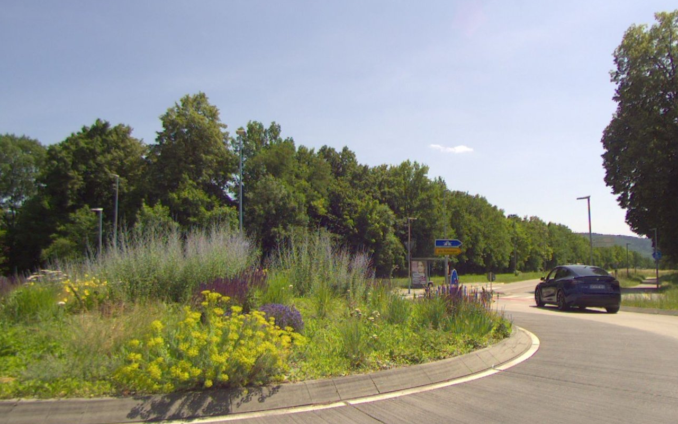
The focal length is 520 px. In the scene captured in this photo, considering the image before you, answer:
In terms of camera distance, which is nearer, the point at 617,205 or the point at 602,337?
the point at 602,337

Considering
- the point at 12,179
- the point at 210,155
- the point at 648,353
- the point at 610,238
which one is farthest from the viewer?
the point at 12,179

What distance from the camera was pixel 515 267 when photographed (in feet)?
248

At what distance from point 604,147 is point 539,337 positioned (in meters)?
43.2

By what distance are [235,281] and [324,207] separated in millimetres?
51475

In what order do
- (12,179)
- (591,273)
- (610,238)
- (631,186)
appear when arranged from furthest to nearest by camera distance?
(12,179) > (631,186) > (610,238) > (591,273)

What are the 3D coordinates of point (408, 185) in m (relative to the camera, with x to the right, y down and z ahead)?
(9.44, -3.32, 70.03)

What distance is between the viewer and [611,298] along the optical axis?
1647cm

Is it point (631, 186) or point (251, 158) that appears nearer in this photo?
point (631, 186)

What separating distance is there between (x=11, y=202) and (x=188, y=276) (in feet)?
200

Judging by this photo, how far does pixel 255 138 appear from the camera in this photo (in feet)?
184

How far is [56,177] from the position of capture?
177 ft

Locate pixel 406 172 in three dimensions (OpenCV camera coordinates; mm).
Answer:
(8920, -4946, 69041)

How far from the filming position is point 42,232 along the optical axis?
52.5m

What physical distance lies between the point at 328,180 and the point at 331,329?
5155 cm

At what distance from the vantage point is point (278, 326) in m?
6.65

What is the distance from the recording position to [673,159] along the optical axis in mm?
41486

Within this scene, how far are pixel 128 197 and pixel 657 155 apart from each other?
149 feet

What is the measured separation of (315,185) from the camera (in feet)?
184

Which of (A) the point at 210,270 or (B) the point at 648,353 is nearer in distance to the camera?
(B) the point at 648,353

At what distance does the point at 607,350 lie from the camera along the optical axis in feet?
25.5

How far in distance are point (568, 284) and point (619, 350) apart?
981cm

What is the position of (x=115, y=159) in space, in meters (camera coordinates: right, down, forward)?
(-22.96, -5.09, 54.78)
